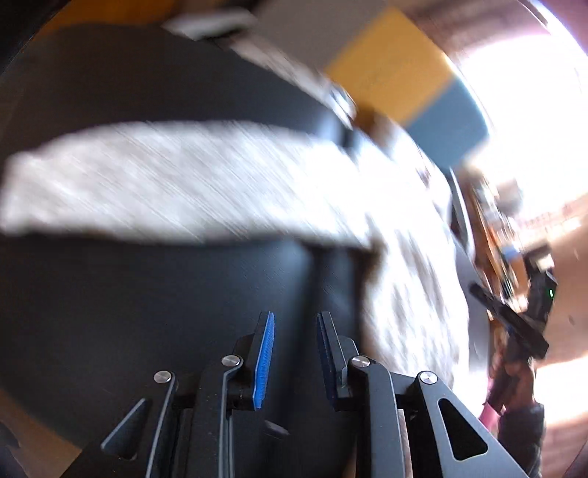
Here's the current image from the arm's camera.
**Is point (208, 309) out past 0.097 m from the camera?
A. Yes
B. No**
A. Yes

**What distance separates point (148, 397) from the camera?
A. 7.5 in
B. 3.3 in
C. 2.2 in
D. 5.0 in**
C. 2.2 in

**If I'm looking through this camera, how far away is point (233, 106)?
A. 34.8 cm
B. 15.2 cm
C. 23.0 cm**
C. 23.0 cm

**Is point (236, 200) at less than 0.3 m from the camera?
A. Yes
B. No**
A. Yes

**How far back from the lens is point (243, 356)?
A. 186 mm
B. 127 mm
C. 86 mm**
C. 86 mm

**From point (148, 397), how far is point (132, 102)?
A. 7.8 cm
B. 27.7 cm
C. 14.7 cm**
B. 27.7 cm

